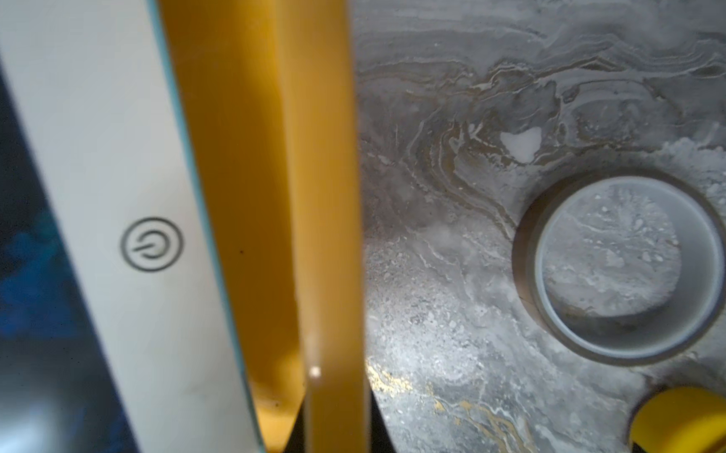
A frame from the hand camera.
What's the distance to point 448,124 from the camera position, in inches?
6.4 inches

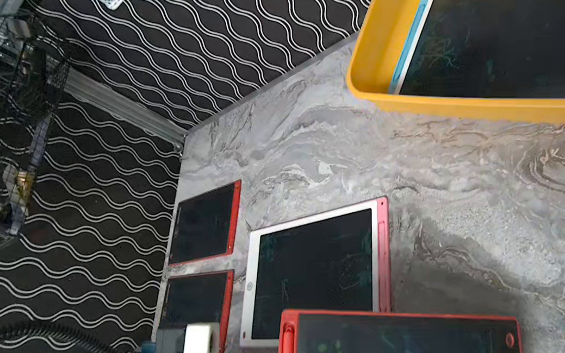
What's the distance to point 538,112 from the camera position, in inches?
13.4 inches

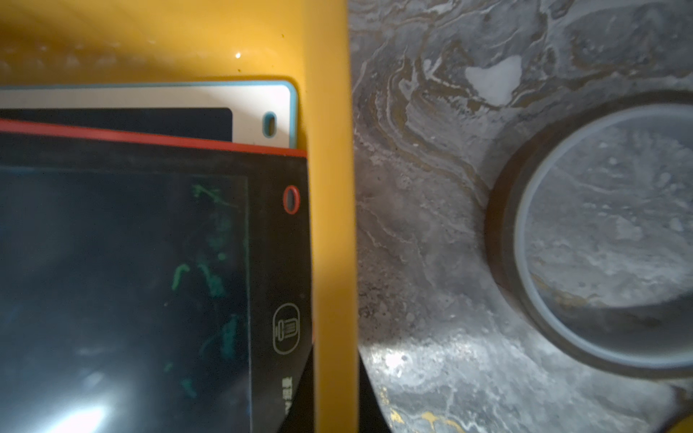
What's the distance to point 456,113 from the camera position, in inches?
4.2 inches

